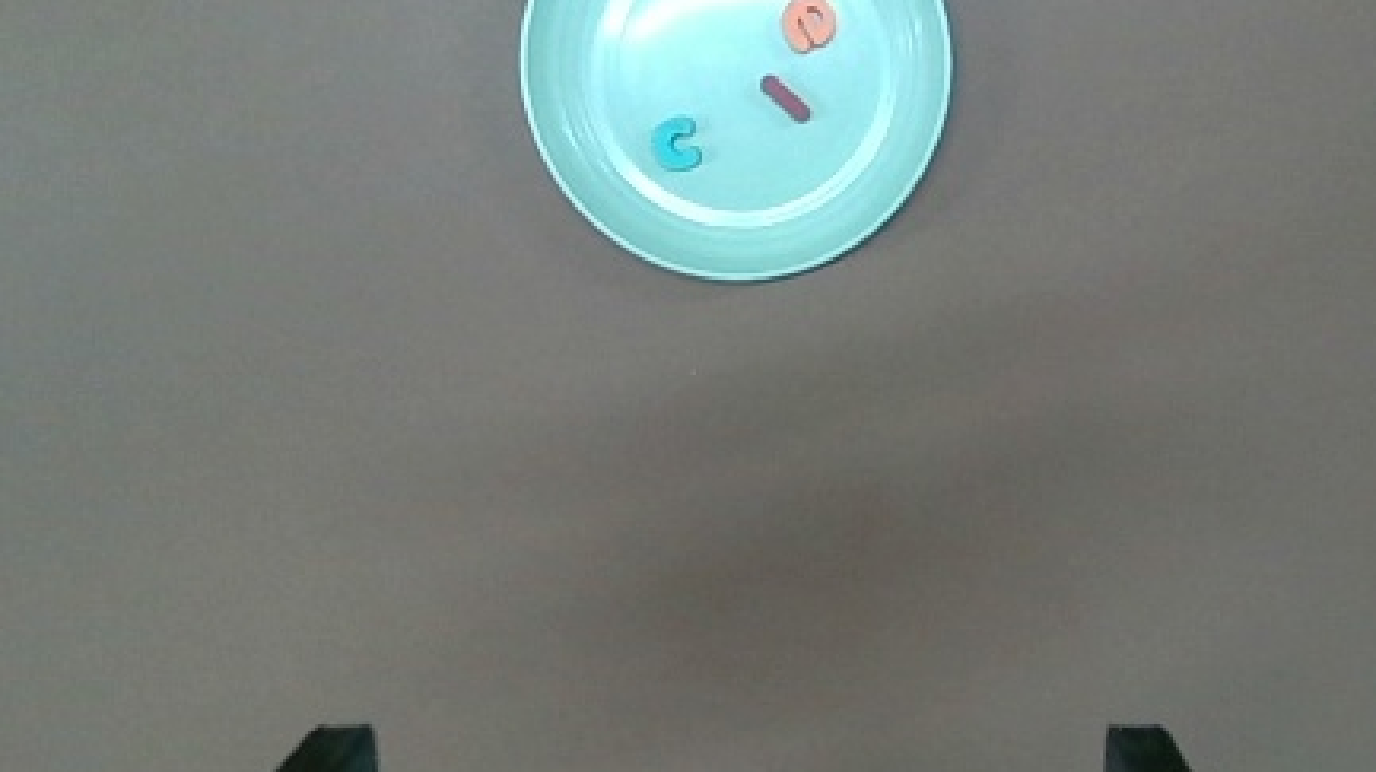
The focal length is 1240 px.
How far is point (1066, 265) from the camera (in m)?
0.608
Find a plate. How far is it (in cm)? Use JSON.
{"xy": [738, 58], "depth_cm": 58.4}
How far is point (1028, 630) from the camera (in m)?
0.637
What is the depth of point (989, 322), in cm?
61.2
